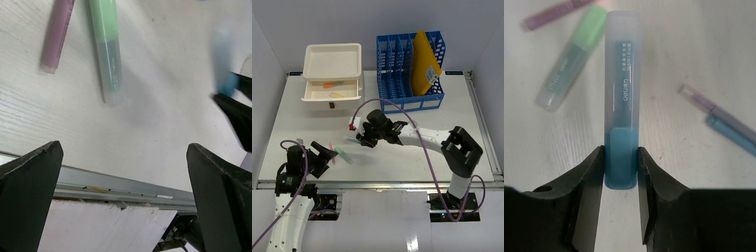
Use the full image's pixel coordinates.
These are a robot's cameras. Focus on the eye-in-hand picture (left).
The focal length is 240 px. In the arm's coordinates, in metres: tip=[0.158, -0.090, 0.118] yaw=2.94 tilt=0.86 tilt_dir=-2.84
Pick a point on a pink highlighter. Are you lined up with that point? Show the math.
Pink highlighter: pixel (61, 20)
Spot straight below the gripper: (44, 99)
Error right in the image: about 0.021 m
Error up in the image: about 0.065 m
Image right, in the arm's axes = (cos(yaw), sin(yaw)) = (cos(2.94), sin(2.94)) = (-0.980, 0.200)
Image up, in the arm's axes = (-sin(yaw), cos(yaw)) = (-0.200, -0.980)
Move = error right * image right + error up * image up = 0.021 * (-0.980, 0.200) + 0.065 * (-0.200, -0.980) = (-0.034, -0.060) m
Goal = tip + move = (0.158, -0.090) + (-0.034, -0.060) = (0.124, -0.150) m
Distance to move = sqrt((-0.034)^2 + (-0.060)^2) = 0.069 m
Lined up (within 0.02 m)? 0.069 >= 0.02, so no
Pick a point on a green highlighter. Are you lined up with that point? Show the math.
Green highlighter: pixel (107, 39)
Spot straight below the gripper: (44, 99)
Error right in the image: about 0.062 m
Error up in the image: about 0.045 m
Image right, in the arm's axes = (cos(yaw), sin(yaw)) = (cos(2.94), sin(2.94)) = (-0.980, 0.200)
Image up, in the arm's axes = (-sin(yaw), cos(yaw)) = (-0.200, -0.980)
Move = error right * image right + error up * image up = 0.062 * (-0.980, 0.200) + 0.045 * (-0.200, -0.980) = (-0.070, -0.032) m
Goal = tip + move = (0.158, -0.090) + (-0.070, -0.032) = (0.088, -0.122) m
Distance to move = sqrt((-0.070)^2 + (-0.032)^2) = 0.077 m
Lined up (within 0.02 m)? 0.077 >= 0.02, so no
